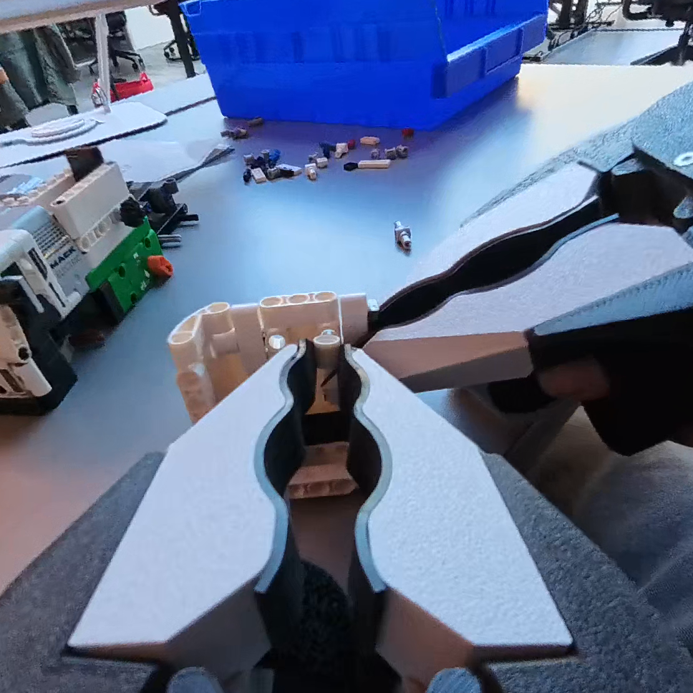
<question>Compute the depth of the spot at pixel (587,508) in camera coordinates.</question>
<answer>~0.316 metres.</answer>
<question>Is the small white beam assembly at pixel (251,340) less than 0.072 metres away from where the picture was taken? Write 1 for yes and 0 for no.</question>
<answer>0</answer>
